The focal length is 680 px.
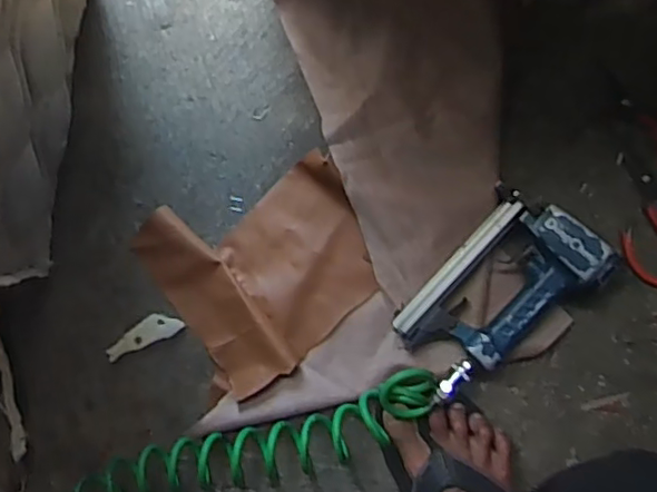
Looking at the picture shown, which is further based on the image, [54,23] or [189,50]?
[189,50]

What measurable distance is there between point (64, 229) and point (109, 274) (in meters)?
0.069

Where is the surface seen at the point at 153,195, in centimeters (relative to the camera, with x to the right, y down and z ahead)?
(-18.9, -5.5, 73.3)

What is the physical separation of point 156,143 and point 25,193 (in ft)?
0.483

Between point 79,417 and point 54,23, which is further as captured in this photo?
point 79,417

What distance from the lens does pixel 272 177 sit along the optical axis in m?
0.722

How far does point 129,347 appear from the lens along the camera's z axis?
2.397 ft

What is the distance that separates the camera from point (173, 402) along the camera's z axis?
727mm

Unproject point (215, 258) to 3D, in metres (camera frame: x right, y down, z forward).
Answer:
(-0.119, 0.013, 0.716)

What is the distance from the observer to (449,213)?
68.6 cm

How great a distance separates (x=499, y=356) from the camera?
2.116ft

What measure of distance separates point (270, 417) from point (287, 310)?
112 millimetres

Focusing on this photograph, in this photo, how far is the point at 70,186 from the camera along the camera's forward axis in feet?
2.408

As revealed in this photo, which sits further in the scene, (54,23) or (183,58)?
(183,58)

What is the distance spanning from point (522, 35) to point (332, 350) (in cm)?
36.9

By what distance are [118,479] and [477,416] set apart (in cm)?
37.5

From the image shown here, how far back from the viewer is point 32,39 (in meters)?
0.613

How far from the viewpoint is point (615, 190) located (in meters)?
0.668

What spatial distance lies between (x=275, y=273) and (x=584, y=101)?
1.163 ft

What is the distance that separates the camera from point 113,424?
737mm

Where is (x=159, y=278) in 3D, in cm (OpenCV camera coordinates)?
(-18.0, 3.5, 72.6)
